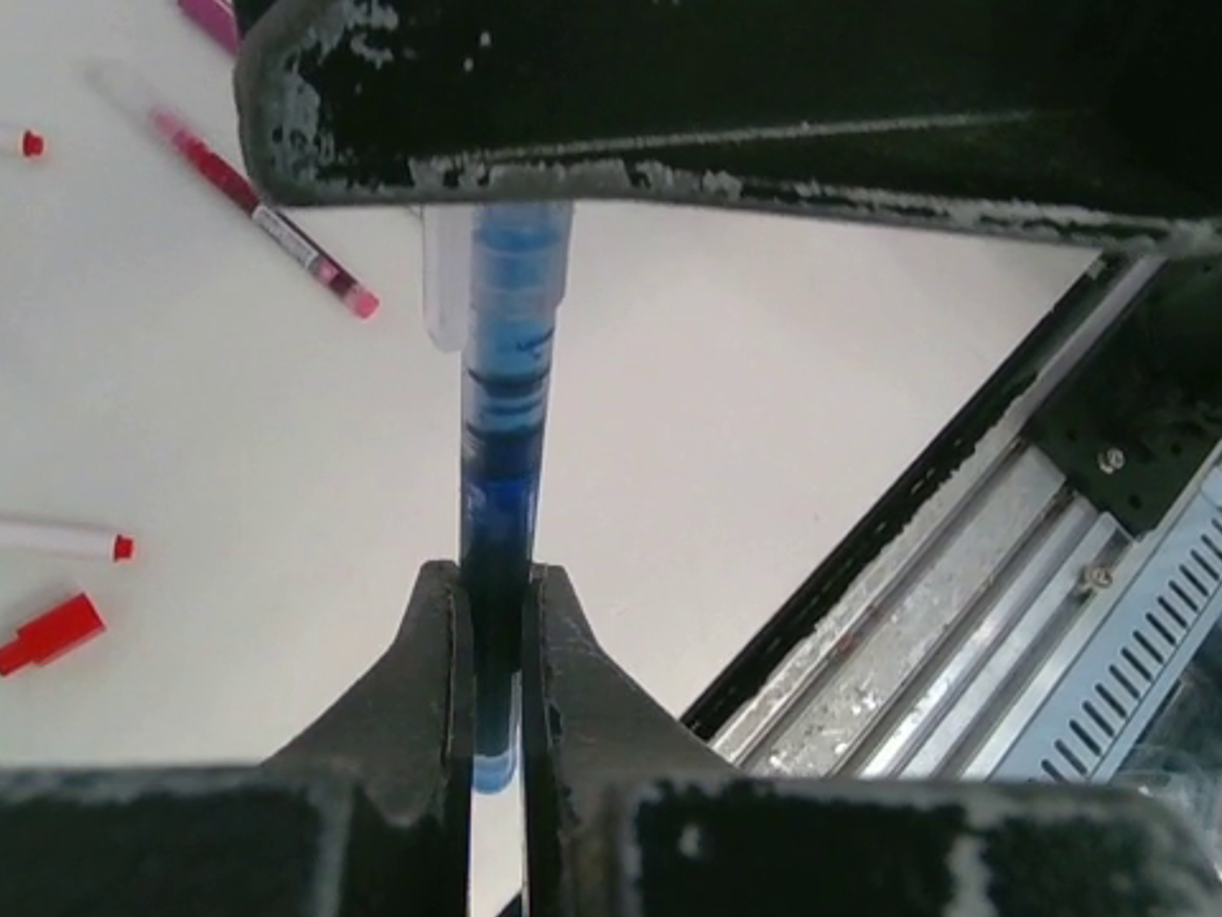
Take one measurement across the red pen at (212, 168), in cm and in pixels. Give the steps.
True size ≈ 14.7 cm
Opposite edges: (101, 64), (369, 315)
Size in the image = √((369 − 101)² + (315 − 64)²) = 367 px
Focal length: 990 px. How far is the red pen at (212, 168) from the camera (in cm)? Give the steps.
Depth = focal length × true size ÷ size in the image = 990 × 14.7 ÷ 367 = 39.7 cm
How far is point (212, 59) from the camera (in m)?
0.40
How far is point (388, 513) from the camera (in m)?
0.36
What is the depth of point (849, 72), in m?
0.07
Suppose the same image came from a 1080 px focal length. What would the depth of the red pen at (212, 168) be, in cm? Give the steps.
Depth = focal length × true size ÷ size in the image = 1080 × 14.7 ÷ 367 = 43.3 cm
